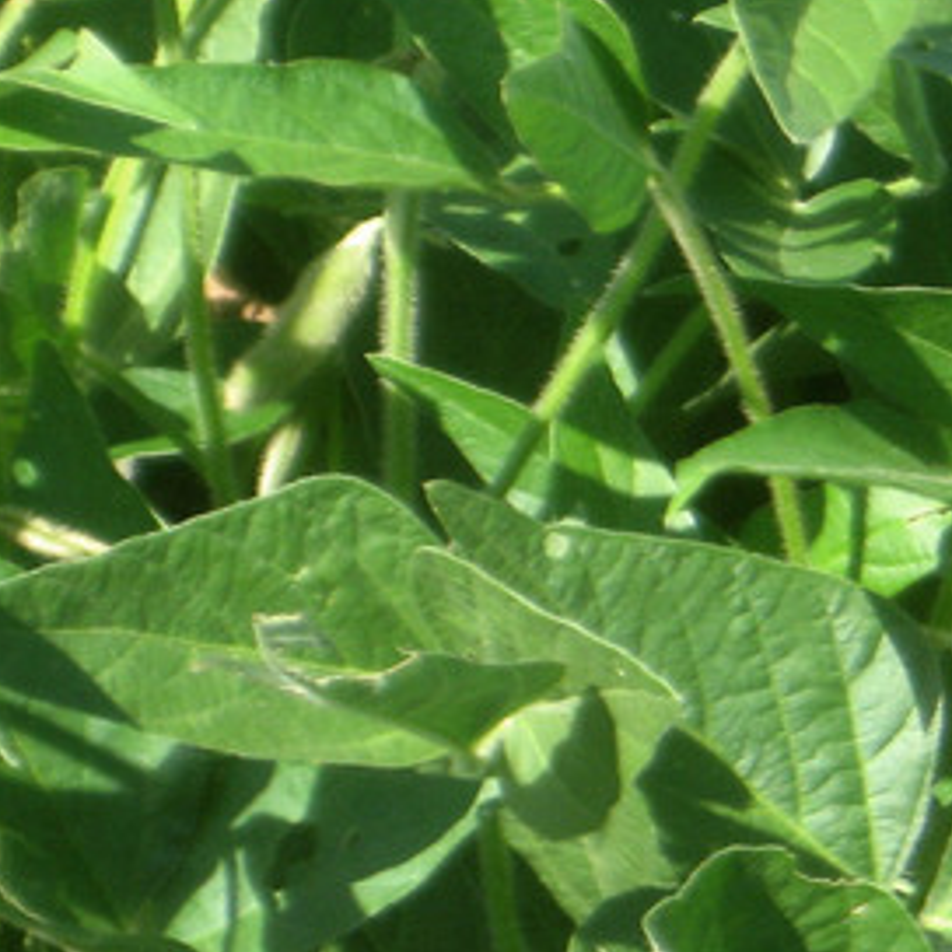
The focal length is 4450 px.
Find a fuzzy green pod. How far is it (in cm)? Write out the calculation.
Position in the image: (309, 323)
Opposite edges: (236, 411), (379, 225)
Size in the image = √((379 − 236)² + (411 − 225)²) = 235 px
Real size ≈ 3.8 cm
Distance = focal length × real size ÷ size in the image = 4450 × 3.8 ÷ 235 = 72.0 cm
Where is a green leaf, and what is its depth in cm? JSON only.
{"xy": [229, 120], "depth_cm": 63.4}
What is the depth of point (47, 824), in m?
0.65
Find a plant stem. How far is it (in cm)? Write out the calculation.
Position in the image: (624, 274)
Opposite edges: (502, 495), (743, 54)
Size in the image = √((743 − 502)² + (495 − 54)²) = 503 px
Real size ≈ 7.6 cm
Distance = focal length × real size ÷ size in the image = 4450 × 7.6 ÷ 503 = 67.2 cm
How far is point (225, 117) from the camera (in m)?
0.63
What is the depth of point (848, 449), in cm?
66.9
